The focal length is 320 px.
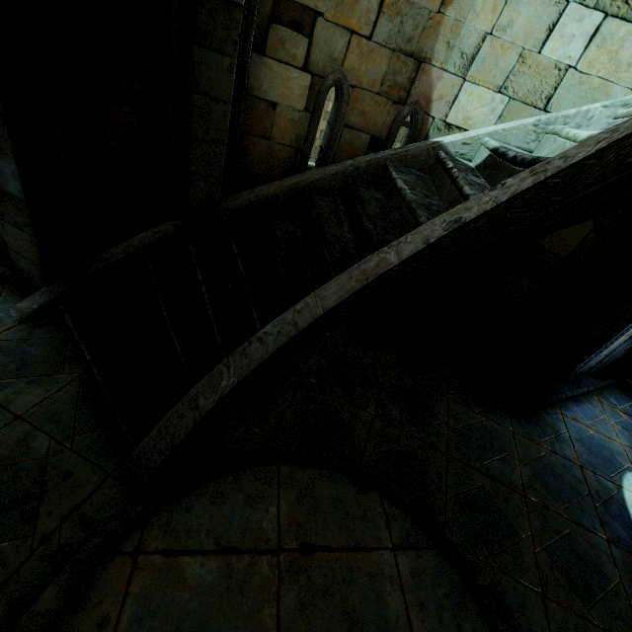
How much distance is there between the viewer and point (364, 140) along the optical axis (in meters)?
3.89

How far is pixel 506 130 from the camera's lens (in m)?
3.27

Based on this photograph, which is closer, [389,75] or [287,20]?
[287,20]

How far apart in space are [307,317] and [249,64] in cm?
287

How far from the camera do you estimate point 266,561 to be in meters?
2.40

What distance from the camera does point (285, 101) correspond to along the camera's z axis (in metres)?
3.52

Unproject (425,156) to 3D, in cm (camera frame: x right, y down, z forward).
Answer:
(123, -179, 355)

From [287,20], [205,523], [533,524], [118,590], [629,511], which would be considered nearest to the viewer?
[118,590]

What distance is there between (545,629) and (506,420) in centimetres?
229

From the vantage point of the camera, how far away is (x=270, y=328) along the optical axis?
2.33 meters

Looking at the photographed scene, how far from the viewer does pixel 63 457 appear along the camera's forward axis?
8.22 feet

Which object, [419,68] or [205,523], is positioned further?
[419,68]

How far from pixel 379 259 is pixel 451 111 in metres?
2.79

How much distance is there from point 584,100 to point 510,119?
66 cm

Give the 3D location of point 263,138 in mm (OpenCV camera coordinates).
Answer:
(-621, -2084, 3715)

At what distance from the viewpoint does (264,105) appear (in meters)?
3.50

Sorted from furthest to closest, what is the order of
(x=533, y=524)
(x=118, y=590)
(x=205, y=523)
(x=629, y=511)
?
(x=629, y=511), (x=533, y=524), (x=205, y=523), (x=118, y=590)

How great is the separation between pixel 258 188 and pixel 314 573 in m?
3.89

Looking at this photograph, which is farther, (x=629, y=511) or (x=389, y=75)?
(x=629, y=511)

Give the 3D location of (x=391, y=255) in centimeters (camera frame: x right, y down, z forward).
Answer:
(47, -38, 198)

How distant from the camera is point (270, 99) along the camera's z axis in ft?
11.4

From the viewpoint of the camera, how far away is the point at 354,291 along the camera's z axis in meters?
2.01

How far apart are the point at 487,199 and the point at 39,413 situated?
374cm
